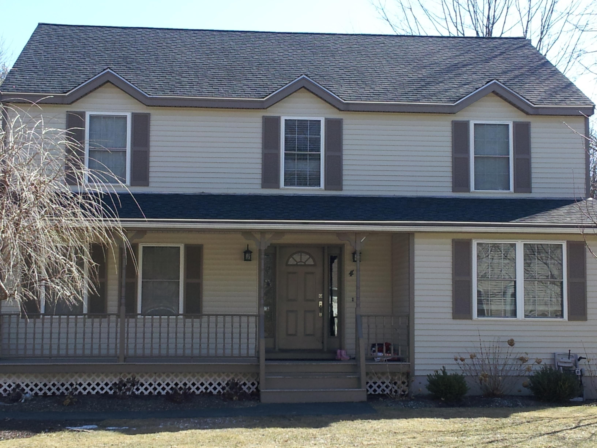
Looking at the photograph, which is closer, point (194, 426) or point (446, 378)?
point (194, 426)

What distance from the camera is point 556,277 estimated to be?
1242 centimetres

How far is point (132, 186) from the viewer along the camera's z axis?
43.7ft

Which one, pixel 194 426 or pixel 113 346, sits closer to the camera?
pixel 194 426

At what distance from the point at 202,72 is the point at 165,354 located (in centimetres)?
604

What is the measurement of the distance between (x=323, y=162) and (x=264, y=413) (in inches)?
209

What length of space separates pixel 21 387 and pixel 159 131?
5399 mm

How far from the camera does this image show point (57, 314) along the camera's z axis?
38.8ft

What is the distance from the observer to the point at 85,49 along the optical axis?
15250mm

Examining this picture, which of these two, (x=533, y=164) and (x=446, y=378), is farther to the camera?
(x=533, y=164)

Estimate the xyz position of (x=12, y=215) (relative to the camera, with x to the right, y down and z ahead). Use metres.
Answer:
(-3.17, -0.10, 7.55)

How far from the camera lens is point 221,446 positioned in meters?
8.47

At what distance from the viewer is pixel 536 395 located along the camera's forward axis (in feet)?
38.4

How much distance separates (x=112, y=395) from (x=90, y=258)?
4.15 meters

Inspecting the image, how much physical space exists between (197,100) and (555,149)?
7.31 meters

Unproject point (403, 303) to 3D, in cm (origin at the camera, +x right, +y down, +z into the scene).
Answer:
(196, 148, 1275)

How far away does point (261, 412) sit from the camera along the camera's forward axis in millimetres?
10680

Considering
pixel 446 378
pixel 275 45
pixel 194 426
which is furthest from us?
pixel 275 45

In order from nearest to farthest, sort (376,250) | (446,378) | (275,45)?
(446,378), (376,250), (275,45)

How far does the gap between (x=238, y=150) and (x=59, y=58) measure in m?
4.63

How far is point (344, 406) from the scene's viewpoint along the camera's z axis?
36.7ft

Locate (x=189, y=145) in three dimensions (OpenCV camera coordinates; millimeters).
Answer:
(-2179, -1568, 13578)

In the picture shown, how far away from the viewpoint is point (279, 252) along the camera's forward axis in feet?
45.3
